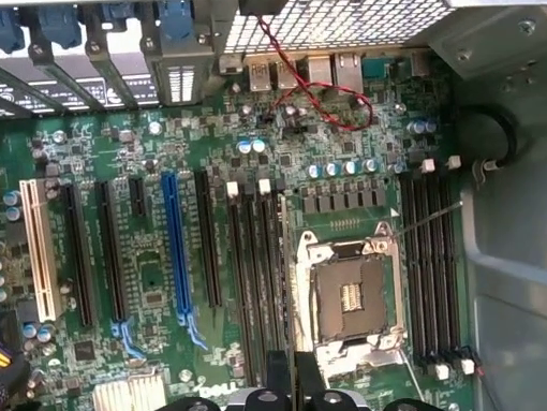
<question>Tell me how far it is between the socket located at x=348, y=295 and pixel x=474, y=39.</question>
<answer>178 mm</answer>
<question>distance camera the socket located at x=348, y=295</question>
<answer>301 mm</answer>
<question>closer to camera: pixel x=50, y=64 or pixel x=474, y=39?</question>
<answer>pixel x=50, y=64</answer>
